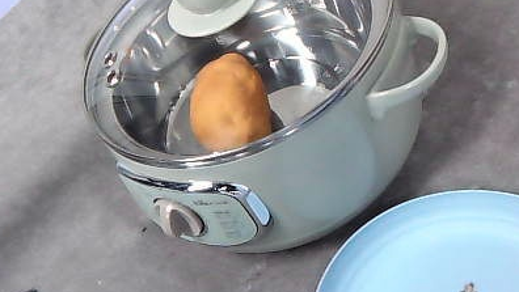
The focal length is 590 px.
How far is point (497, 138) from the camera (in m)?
0.463
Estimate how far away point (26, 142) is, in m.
0.680
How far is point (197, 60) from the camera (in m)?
0.517
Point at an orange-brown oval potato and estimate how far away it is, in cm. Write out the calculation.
Position in the image: (228, 109)
Edges: (190, 111), (265, 92)
Size in pixels = sqrt((265 - 190)**2 + (111 - 92)**2) = 77 px
Actual size ~ 6.0 cm
Distance = focal length * actual size / size in pixels = 590 * 6.0 / 77 = 46.0 cm
